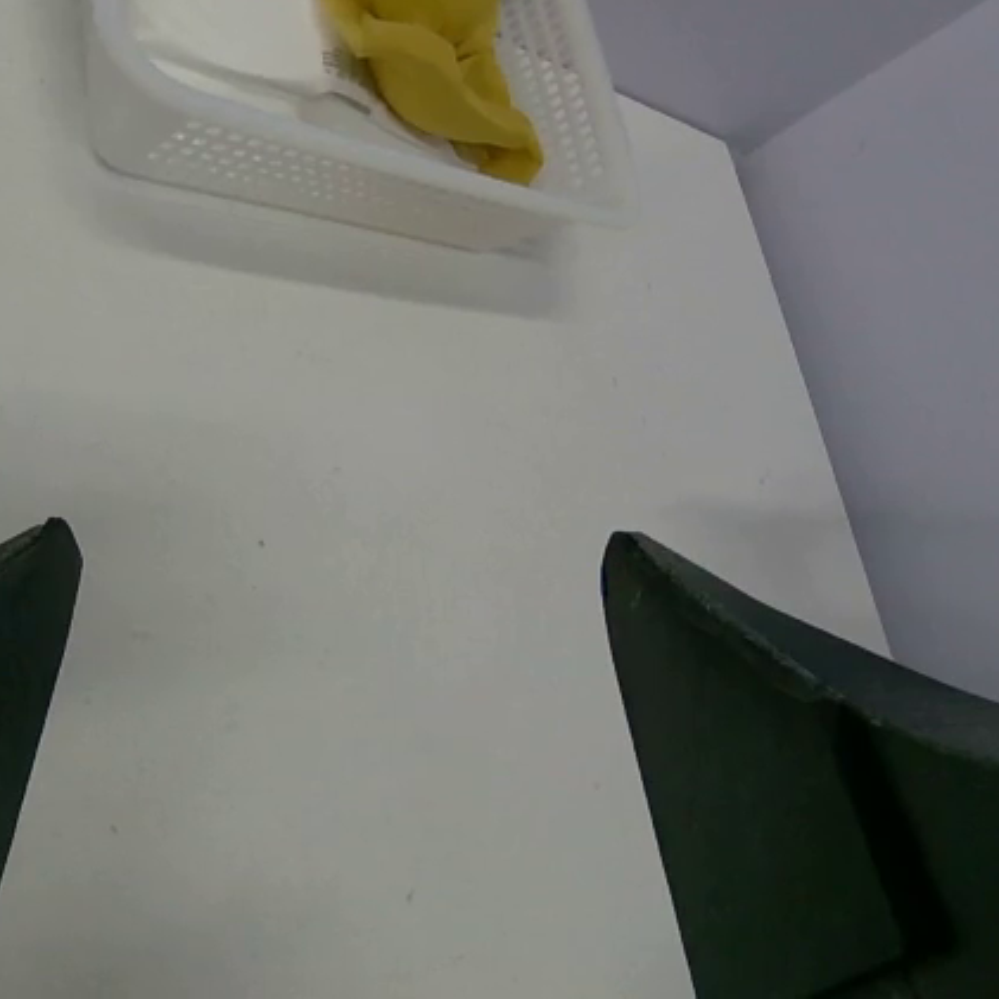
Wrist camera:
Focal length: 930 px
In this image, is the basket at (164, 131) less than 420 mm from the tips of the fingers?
yes
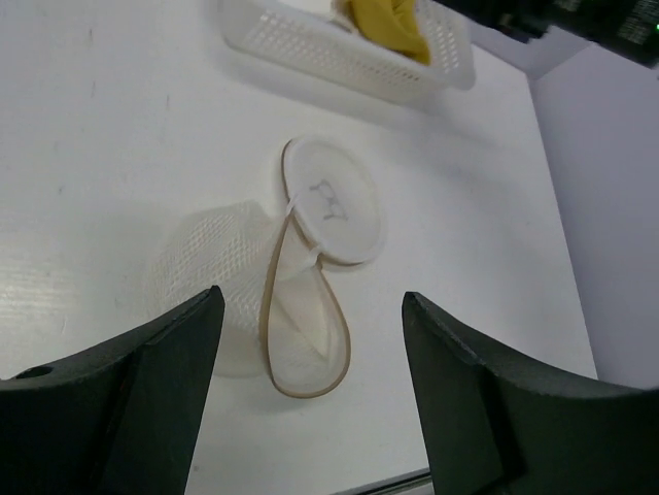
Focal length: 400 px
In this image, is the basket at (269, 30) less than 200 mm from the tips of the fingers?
no
